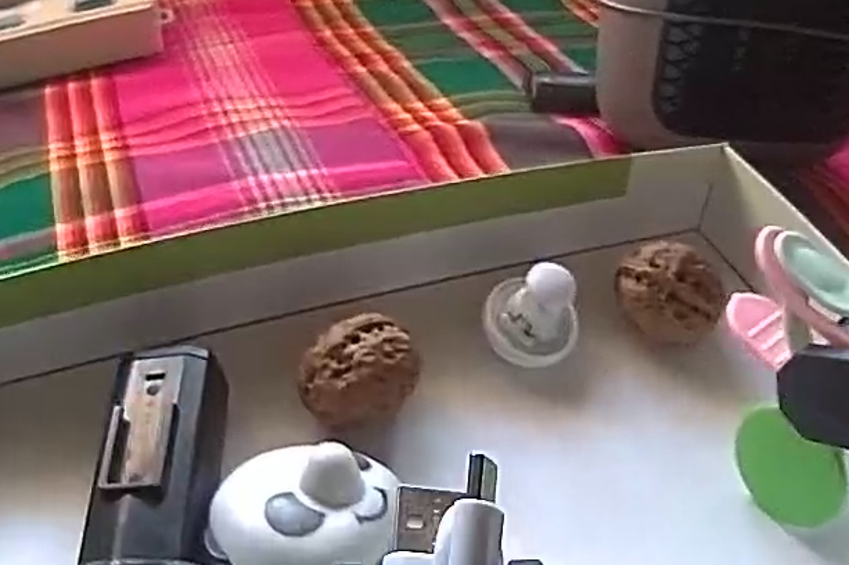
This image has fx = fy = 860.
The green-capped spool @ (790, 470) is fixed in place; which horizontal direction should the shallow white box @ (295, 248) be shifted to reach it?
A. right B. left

A

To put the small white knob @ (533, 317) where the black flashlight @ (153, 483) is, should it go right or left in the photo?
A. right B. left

B

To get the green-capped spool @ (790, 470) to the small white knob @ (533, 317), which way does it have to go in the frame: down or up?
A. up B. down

A

